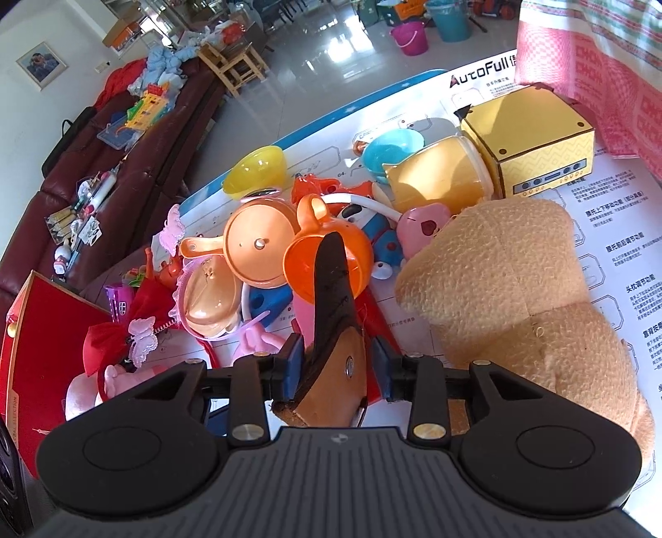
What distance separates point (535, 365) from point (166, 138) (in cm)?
200.5

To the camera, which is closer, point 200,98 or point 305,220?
point 305,220

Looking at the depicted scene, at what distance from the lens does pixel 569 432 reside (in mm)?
46

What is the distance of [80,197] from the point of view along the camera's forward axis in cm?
134.0

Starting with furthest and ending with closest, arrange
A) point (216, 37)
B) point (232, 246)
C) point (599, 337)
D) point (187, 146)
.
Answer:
point (216, 37) > point (187, 146) > point (232, 246) > point (599, 337)

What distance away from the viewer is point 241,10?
7.307 ft

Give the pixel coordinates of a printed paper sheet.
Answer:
(612, 231)

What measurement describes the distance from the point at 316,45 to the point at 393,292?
2.79m

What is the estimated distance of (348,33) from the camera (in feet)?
6.83

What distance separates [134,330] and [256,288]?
16.5 centimetres

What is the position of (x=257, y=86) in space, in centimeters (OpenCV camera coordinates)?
(-69.1, -152.6, 223.5)

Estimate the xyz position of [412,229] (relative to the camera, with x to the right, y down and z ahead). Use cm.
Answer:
(5.8, -3.0, 24.1)

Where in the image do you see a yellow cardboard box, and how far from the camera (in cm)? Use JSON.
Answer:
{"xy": [529, 141], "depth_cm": 20.5}

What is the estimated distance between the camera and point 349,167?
38.2 cm

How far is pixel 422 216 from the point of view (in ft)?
0.80

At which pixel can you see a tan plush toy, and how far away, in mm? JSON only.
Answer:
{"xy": [495, 269], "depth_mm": 141}

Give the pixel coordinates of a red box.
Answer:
(32, 330)

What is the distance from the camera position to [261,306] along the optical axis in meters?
0.31

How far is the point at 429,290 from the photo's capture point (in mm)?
166

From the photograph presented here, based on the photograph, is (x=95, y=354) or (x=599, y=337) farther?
(x=95, y=354)

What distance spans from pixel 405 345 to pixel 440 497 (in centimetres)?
21.2
